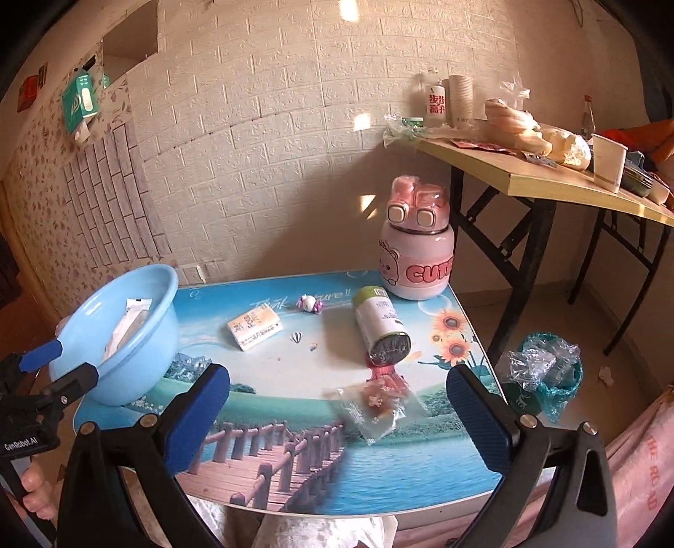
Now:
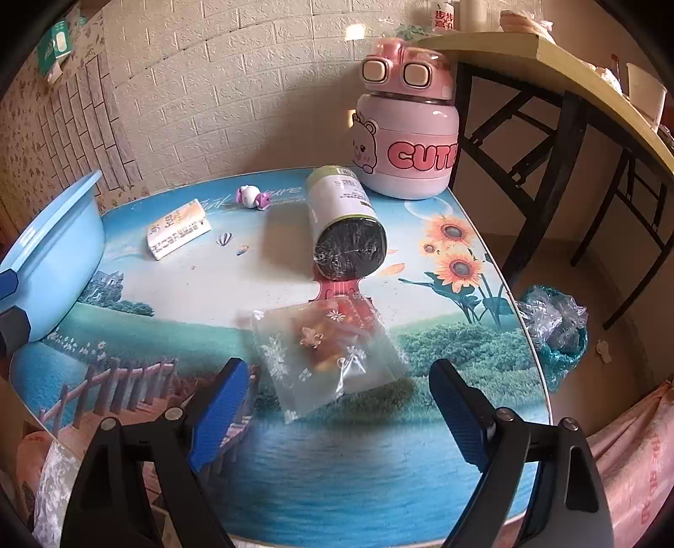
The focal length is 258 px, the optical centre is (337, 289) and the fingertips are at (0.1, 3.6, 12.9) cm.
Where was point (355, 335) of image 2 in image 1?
[398, 398]
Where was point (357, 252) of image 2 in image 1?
[394, 351]
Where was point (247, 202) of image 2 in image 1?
[307, 308]
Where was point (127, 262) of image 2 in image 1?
[211, 349]
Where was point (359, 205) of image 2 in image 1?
[394, 323]
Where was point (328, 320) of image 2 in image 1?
[382, 391]
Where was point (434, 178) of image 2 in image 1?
[438, 284]
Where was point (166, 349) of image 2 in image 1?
[273, 415]
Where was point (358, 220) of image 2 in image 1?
[395, 334]
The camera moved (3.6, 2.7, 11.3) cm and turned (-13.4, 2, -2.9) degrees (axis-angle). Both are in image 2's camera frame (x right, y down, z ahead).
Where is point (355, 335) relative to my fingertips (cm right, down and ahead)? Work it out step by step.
In image 1: (398, 398)
Lens distortion: too large to triangulate
Depth by eye ≈ 12.8 cm
Right of the camera = (x - centre x) × depth / focal length = (355 - 337) × 12.8 / 258 = 0.9 cm
Down from the camera = (y - centre y) × depth / focal length = (335 - 289) × 12.8 / 258 = 2.3 cm
From the fingertips = (right, down, depth) - fingertips = (0.9, 2.3, 12.8) - (0.1, 3.6, 12.9) = (0.8, -1.3, -0.1) cm
Between the fingers? maybe
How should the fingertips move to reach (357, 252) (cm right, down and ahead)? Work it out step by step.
In image 1: (394, 351)
Lens distortion: too large to triangulate
Depth by eye ≈ 15.0 cm
Right of the camera = (x - centre x) × depth / focal length = (357 - 337) × 15.0 / 258 = 1.2 cm
Down from the camera = (y - centre y) × depth / focal length = (252 - 289) × 15.0 / 258 = -2.2 cm
From the fingertips = (right, down, depth) - fingertips = (1.2, -2.2, 15.0) - (0.1, 3.6, 12.9) = (1.1, -5.8, 2.1) cm
Between the fingers? no
